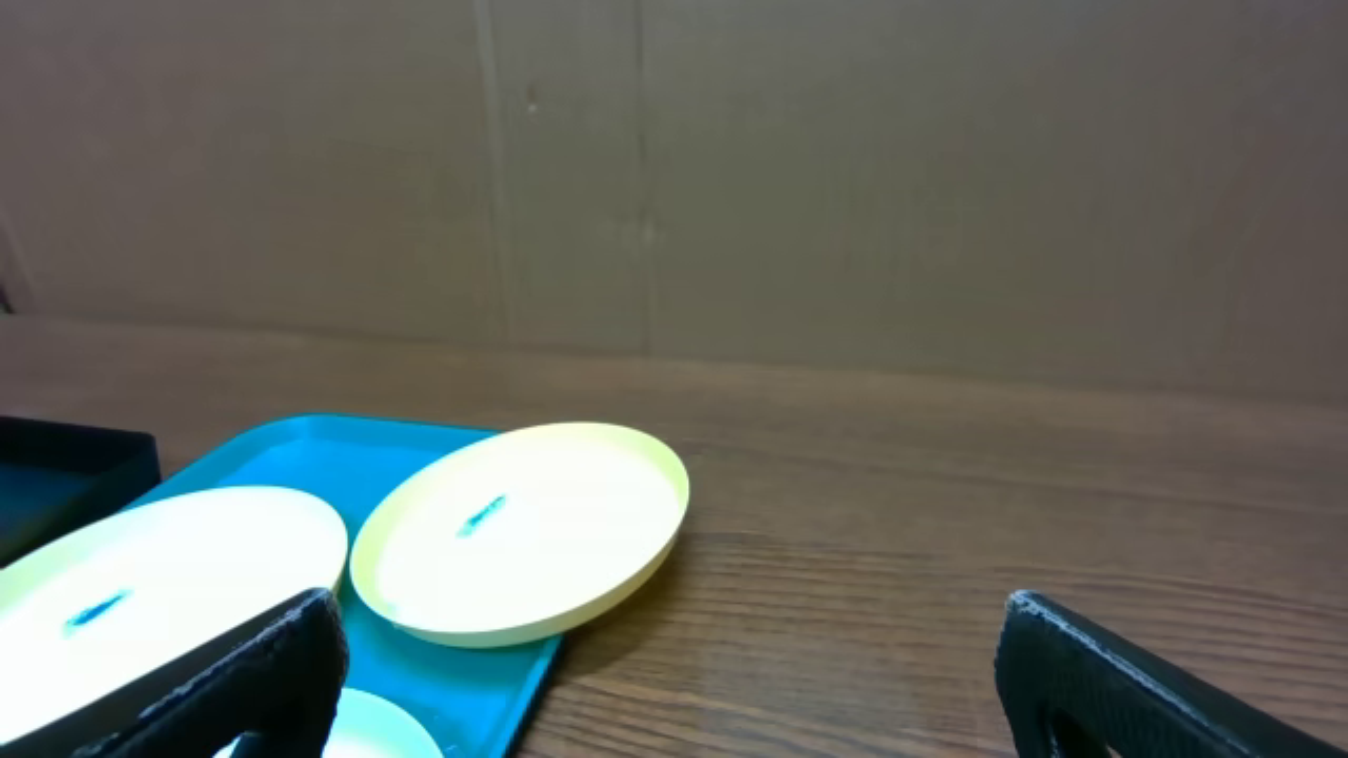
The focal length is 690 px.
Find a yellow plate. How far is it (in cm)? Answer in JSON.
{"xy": [521, 533], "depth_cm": 39.8}
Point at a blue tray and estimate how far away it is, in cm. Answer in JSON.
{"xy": [340, 455], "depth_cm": 49.4}
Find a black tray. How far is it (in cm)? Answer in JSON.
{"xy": [68, 451], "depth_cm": 47.2}
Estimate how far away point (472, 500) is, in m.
0.42
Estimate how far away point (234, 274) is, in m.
0.75
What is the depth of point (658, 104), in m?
0.56
